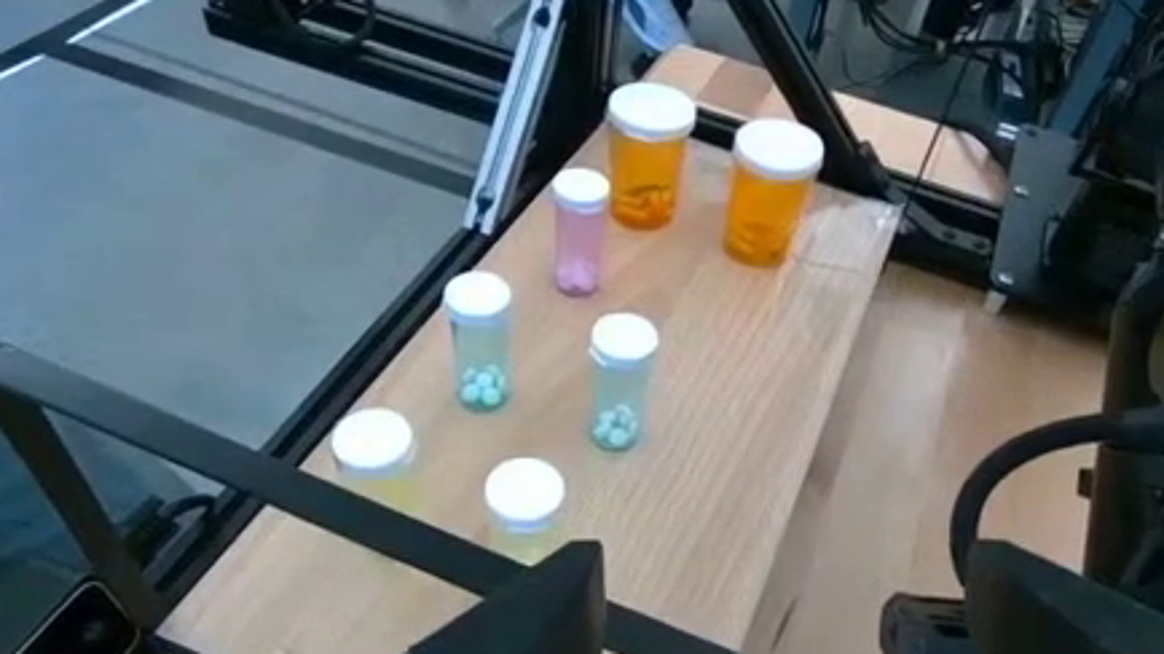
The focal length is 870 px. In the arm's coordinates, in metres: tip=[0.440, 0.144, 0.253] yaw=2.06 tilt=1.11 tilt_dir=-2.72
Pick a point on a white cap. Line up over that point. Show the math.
White cap: pixel (650, 111)
Going straight down, the gripper lands: below the picture
Offset right in the picture ≈ -0.025 m
Offset up in the picture ≈ 0.372 m
Picture right, in the arm's axes = (cos(yaw), sin(yaw)) = (cos(2.06), sin(2.06)) = (-0.470, 0.883)
Picture up, in the arm's axes = (-sin(yaw), cos(yaw)) = (-0.883, -0.470)
Move = offset right · picture right + offset up · picture up = -0.025 · (-0.470, 0.883) + 0.372 · (-0.883, -0.470) = (-0.317, -0.197) m
New position = tip + move = (0.440, 0.144) + (-0.317, -0.197) = (0.123, -0.053) m
Distance to move = √((-0.317)² + (-0.197)²) = 0.373 m
Already lined up (within 0.02 m)? 0.373 ≥ 0.02, so no
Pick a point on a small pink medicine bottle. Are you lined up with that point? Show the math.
Small pink medicine bottle: pixel (580, 183)
Going straight down, the gripper lands: below the picture
Offset right in the picture ≈ -0.054 m
Offset up in the picture ≈ 0.304 m
Picture right, in the arm's axes = (cos(yaw), sin(yaw)) = (cos(2.06), sin(2.06)) = (-0.470, 0.883)
Picture up, in the arm's axes = (-sin(yaw), cos(yaw)) = (-0.883, -0.470)
Move = offset right · picture right + offset up · picture up = -0.054 · (-0.470, 0.883) + 0.304 · (-0.883, -0.470) = (-0.243, -0.191) m
New position = tip + move = (0.440, 0.144) + (-0.243, -0.191) = (0.197, -0.047) m
Distance to move = √((-0.243)² + (-0.191)²) = 0.309 m
Lined up (within 0.02 m)? 0.309 ≥ 0.02, so no
